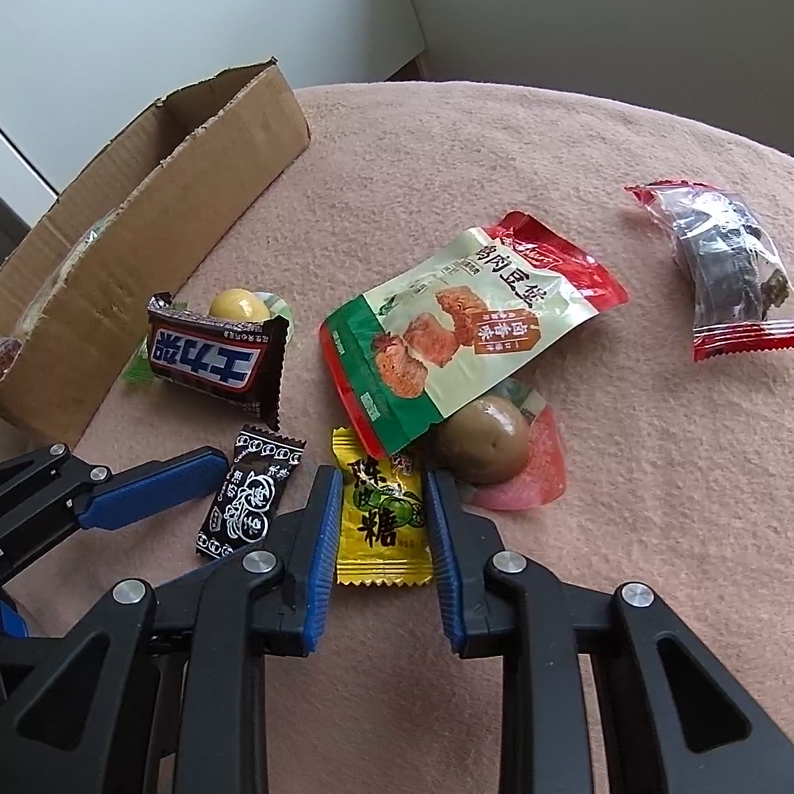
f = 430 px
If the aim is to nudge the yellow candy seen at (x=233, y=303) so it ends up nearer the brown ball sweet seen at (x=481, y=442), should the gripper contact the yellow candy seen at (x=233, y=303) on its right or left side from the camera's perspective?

left

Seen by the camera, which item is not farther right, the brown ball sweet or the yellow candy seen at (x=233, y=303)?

the yellow candy

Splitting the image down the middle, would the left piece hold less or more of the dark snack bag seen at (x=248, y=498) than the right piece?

more

